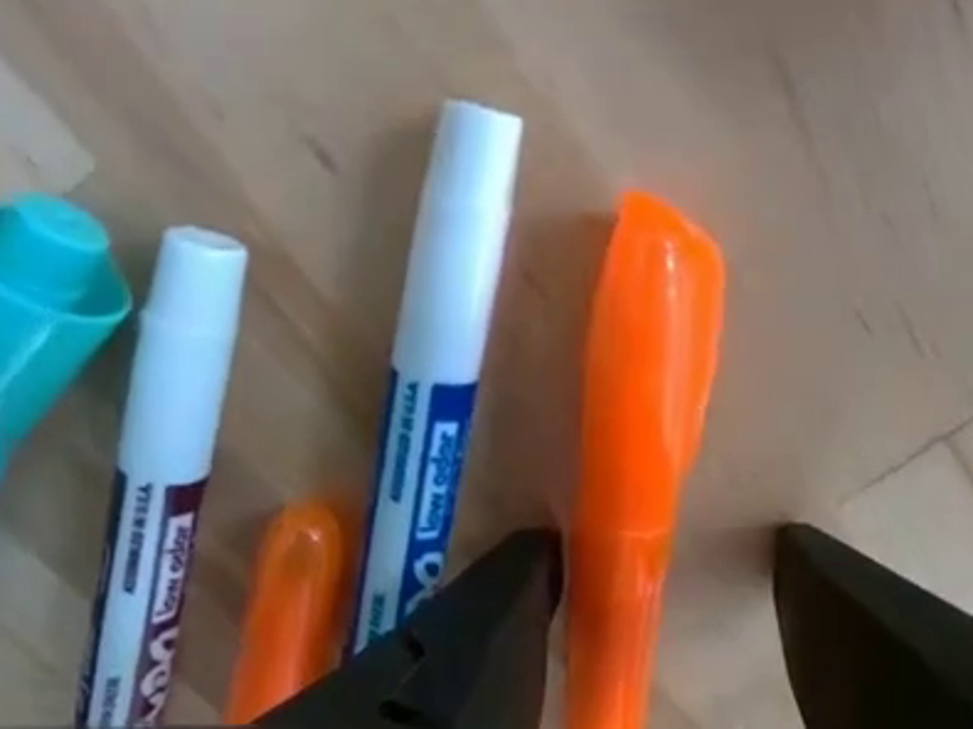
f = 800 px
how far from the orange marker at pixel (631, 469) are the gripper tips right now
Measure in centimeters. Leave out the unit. 2.3
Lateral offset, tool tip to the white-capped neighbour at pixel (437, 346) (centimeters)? 2.7 to the left
